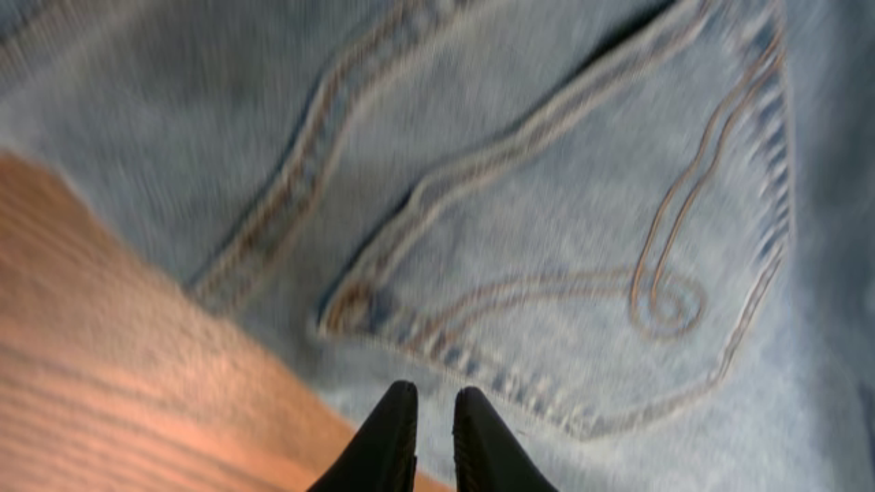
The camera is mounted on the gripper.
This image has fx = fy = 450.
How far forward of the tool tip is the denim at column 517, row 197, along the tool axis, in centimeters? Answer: Estimated 7.8 cm.
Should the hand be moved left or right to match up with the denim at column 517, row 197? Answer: Looks like right.
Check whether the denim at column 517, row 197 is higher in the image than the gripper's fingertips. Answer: Yes.
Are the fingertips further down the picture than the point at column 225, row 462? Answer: No.
